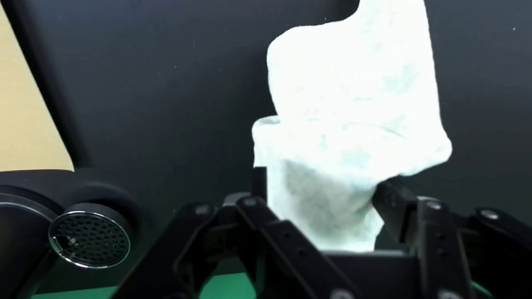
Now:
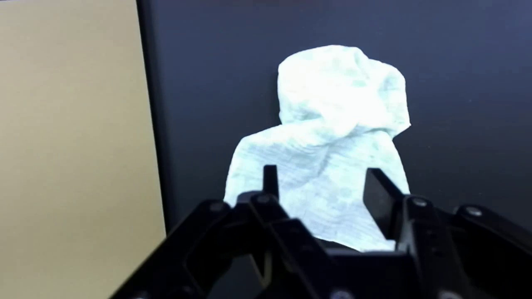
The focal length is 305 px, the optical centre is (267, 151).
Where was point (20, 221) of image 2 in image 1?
out of view
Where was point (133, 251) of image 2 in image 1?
out of view
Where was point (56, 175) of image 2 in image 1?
out of view
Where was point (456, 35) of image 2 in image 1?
out of view
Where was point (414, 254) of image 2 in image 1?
on the gripper
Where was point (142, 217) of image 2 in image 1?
out of view
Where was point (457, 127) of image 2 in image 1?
out of view
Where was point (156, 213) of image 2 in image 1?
out of view
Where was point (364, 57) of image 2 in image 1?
out of view
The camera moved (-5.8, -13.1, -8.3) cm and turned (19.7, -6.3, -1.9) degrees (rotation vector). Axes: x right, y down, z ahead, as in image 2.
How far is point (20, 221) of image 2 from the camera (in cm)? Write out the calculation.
Match in image 1: out of view, so can't triangulate
Depth by eye ≈ 40.5 cm
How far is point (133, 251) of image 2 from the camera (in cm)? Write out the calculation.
Match in image 1: out of view, so can't triangulate
Depth by eye ≈ 40.5 cm
